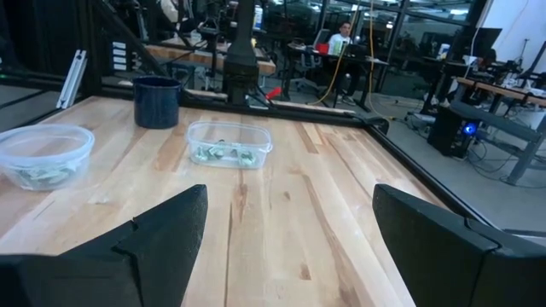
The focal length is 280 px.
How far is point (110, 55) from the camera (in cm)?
68.6
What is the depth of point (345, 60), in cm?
333.0
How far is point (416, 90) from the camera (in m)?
4.190
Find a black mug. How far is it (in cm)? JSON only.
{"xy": [158, 101], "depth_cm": 54.3}
